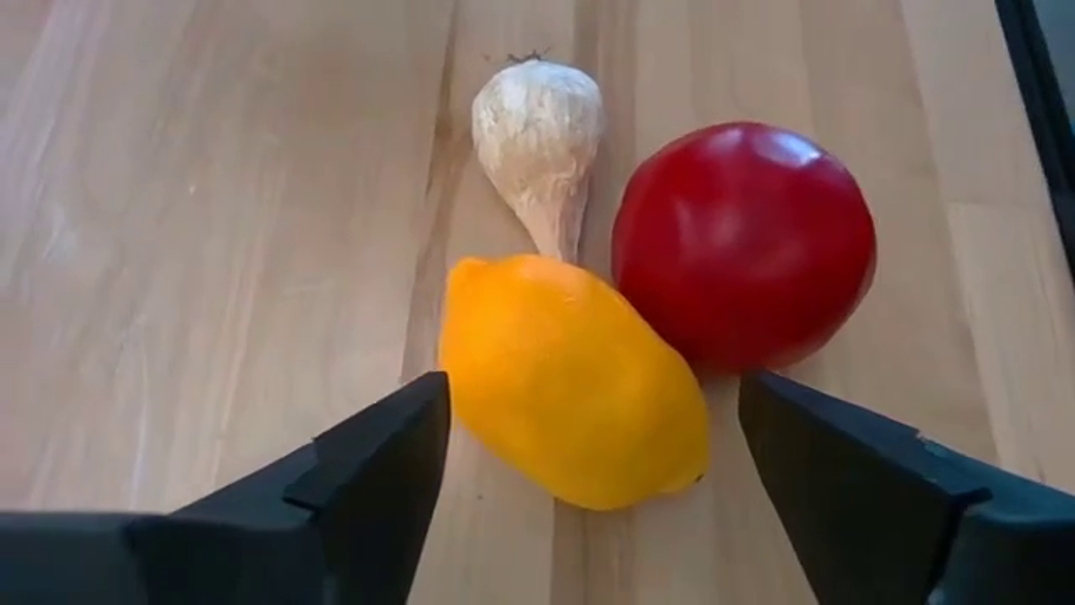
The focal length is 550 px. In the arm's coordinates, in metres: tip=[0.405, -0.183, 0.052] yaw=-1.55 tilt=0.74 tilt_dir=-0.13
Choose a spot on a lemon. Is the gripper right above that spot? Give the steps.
Lemon: at (571, 378)
Spot straight below the gripper: (582, 412)
Error right in the picture ≈ -0.003 m
Error up in the picture ≈ 0.006 m
Picture right, in the arm's axes = (cos(yaw), sin(yaw)) = (cos(-1.55), sin(-1.55)) = (0.021, -1.000)
Picture up, in the arm's axes = (-sin(yaw), cos(yaw)) = (1.000, 0.021)
Move = error right × picture right + error up × picture up = -0.003 × (0.021, -1.000) + 0.006 × (1.000, 0.021) = (0.006, 0.003) m
Target = tip + move = (0.405, -0.183) + (0.006, 0.003) = (0.411, -0.180) m
Length of the move = √(0.006² + 0.003²) = 0.007 m
Lined up (within 0.02 m)? 0.007 < 0.02, so yes
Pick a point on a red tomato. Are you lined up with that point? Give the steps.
Red tomato: at (744, 241)
Spot straight below the gripper: (582, 412)
Error right in the picture ≈ 0.038 m
Error up in the picture ≈ 0.038 m
Picture right, in the arm's axes = (cos(yaw), sin(yaw)) = (cos(-1.55), sin(-1.55)) = (0.021, -1.000)
Picture up, in the arm's axes = (-sin(yaw), cos(yaw)) = (1.000, 0.021)
Move = error right × picture right + error up × picture up = 0.038 × (0.021, -1.000) + 0.038 × (1.000, 0.021) = (0.039, -0.037) m
Target = tip + move = (0.405, -0.183) + (0.039, -0.037) = (0.444, -0.220) m
Length of the move = √(0.039² + (-0.037)²) = 0.054 m
Lined up (within 0.02 m)? 0.054 ≥ 0.02, so no
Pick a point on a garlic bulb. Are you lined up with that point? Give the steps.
Garlic bulb: at (538, 143)
Spot straight below the gripper: (582, 412)
Error right in the picture ≈ -0.009 m
Error up in the picture ≈ 0.078 m
Picture right, in the arm's axes = (cos(yaw), sin(yaw)) = (cos(-1.55), sin(-1.55)) = (0.021, -1.000)
Picture up, in the arm's axes = (-sin(yaw), cos(yaw)) = (1.000, 0.021)
Move = error right × picture right + error up × picture up = -0.009 × (0.021, -1.000) + 0.078 × (1.000, 0.021) = (0.078, 0.011) m
Target = tip + move = (0.405, -0.183) + (0.078, 0.011) = (0.483, -0.172) m
Length of the move = √(0.078² + 0.011²) = 0.079 m
Lined up (within 0.02 m)? 0.079 ≥ 0.02, so no
